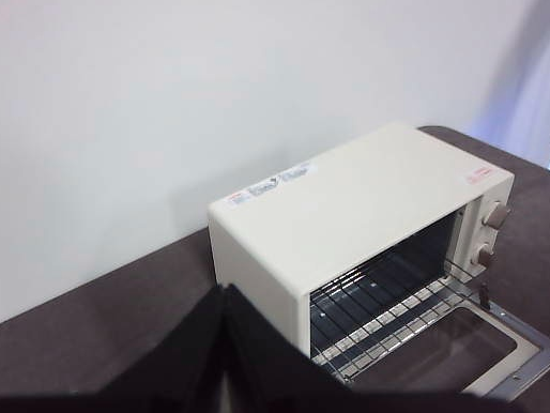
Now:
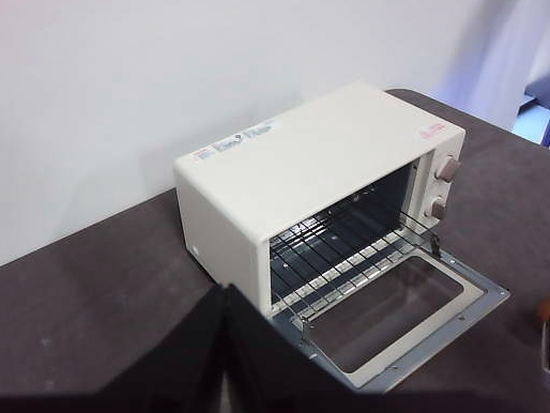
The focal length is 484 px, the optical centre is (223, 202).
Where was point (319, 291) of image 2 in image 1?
[360, 345]
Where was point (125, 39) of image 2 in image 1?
[160, 83]
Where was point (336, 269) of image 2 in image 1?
[378, 320]
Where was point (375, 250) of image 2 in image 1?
[418, 300]
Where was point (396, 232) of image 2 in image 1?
[440, 281]
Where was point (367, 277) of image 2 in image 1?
[412, 331]
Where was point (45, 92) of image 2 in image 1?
[80, 136]
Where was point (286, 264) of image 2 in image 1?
[323, 313]
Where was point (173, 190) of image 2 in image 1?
[205, 232]
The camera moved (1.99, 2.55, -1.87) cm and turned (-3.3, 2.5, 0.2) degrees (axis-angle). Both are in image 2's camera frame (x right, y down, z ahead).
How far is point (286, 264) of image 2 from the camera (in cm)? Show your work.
Match in image 1: (323, 313)
Lens distortion: small
Without the rotation = (323, 313) rotated by (3.3, -2.5, -0.2) degrees = (300, 283)
Shift in y = 283 - 264 = 19 px
Pixels from centre = 283 - 202 = 81 px
Depth = (focal length * move down - pixels from centre * move ahead) / shift = (484 * 2.55 - 81 * (-1.87)) / 19 = (1234.2 - (-151.47)) / 19 = 1385.67 / 19 = 72.9 cm
